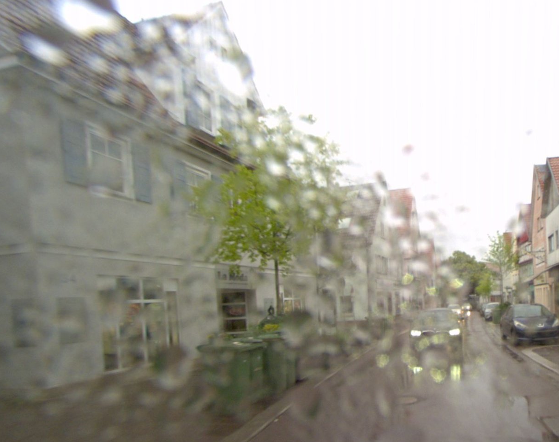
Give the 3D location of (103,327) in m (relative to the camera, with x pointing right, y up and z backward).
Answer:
(-3.85, -2.52, -10.85)

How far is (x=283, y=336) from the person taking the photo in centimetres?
909

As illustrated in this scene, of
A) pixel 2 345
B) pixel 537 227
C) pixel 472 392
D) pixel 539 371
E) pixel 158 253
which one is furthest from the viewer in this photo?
pixel 537 227

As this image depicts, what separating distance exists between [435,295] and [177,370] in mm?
52836

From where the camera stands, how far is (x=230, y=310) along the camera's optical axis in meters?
17.7

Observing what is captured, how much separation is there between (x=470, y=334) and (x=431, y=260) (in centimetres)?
3917

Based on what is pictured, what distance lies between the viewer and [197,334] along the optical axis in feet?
40.9

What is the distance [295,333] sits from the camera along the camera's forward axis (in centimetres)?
942

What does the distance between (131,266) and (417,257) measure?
131 ft

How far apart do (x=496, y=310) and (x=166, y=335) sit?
23030mm

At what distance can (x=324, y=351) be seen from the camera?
1086cm

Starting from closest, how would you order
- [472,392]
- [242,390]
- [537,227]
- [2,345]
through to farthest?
1. [242,390]
2. [472,392]
3. [2,345]
4. [537,227]

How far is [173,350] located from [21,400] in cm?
355

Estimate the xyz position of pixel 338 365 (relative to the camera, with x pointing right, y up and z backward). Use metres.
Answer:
(1.65, -4.08, -11.69)

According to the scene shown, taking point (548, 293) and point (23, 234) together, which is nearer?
point (23, 234)

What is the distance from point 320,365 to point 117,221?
556cm

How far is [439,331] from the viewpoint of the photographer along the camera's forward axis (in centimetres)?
1333

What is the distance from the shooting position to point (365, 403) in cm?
688

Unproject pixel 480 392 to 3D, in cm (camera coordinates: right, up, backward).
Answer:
(378, -318, -696)

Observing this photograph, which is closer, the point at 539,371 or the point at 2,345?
the point at 539,371

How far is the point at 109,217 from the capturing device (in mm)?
10843

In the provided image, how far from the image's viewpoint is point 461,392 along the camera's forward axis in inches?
284

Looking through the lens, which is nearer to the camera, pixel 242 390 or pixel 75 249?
pixel 242 390
